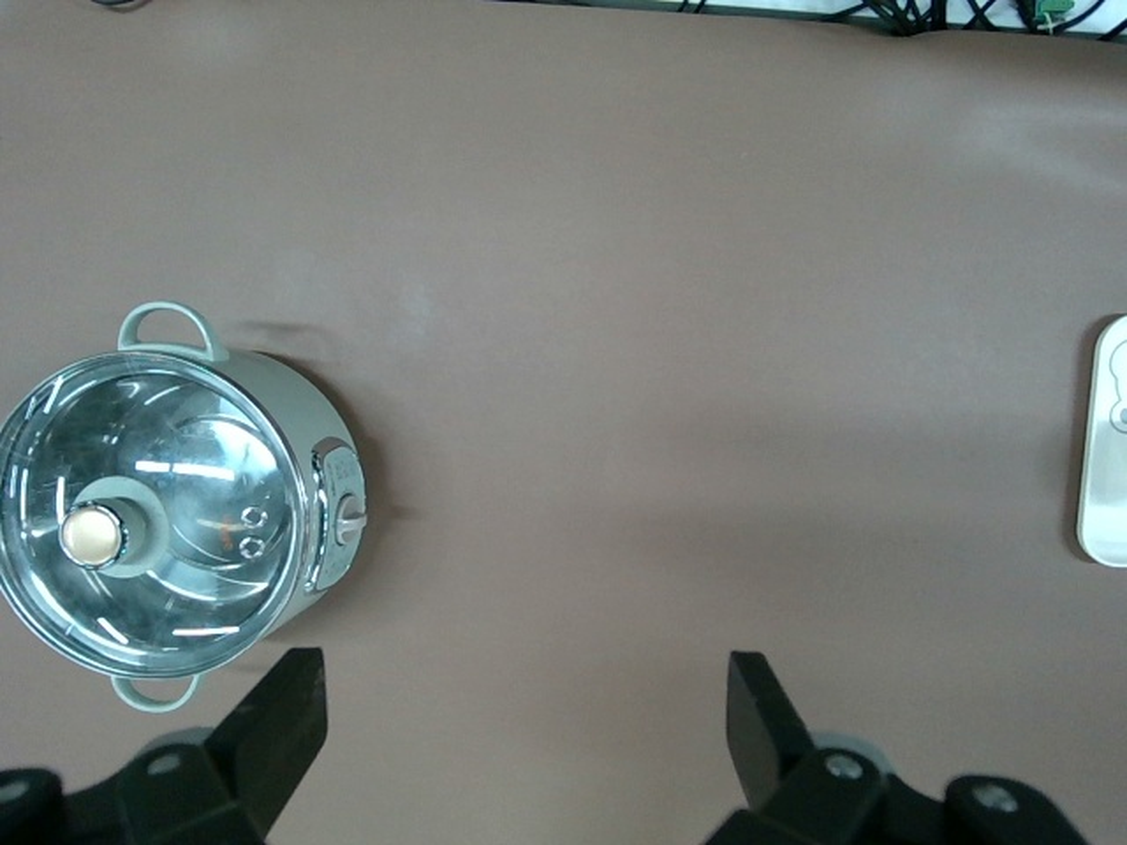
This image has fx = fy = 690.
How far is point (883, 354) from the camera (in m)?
0.596
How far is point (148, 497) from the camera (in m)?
0.464
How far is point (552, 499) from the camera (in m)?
0.616
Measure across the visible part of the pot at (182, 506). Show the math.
Physical size: about 23.5 cm
Edge pixels: (64, 369), (270, 631)
Size in pixels = sqrt((270 - 64)^2 + (631 - 369)^2) = 333 px
